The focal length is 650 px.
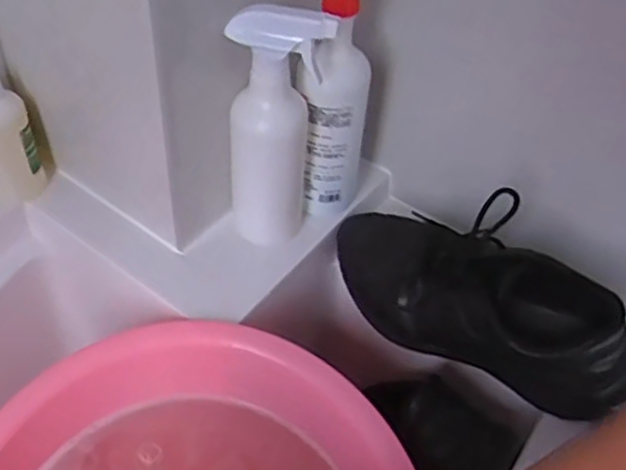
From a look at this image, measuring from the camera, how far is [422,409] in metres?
0.566

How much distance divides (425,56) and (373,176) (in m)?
0.145

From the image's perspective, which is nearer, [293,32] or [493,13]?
[293,32]

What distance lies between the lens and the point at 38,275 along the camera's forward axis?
65.9 cm

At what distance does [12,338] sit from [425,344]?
419 millimetres

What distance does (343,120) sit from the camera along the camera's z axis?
0.585m

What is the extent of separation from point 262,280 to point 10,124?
0.289 metres

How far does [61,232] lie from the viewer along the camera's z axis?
64.4 centimetres

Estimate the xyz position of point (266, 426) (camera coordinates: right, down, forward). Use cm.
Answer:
(-4.4, 17.2, 58.7)

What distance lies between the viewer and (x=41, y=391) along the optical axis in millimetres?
508

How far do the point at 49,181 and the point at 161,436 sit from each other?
0.302 m

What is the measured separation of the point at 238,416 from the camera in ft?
1.927

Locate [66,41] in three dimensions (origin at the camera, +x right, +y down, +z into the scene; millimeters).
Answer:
(-217, -169, 548)

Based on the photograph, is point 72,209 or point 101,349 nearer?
point 101,349

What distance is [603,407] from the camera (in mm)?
565

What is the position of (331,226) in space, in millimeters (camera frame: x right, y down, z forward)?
(17, -9, 676)

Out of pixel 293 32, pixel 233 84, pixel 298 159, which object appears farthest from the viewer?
pixel 298 159

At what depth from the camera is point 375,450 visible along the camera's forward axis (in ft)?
1.739

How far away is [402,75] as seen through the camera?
2.220ft

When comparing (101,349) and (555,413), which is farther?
(555,413)

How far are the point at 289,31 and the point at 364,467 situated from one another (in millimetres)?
351

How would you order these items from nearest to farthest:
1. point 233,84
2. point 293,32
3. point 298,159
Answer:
1. point 293,32
2. point 233,84
3. point 298,159
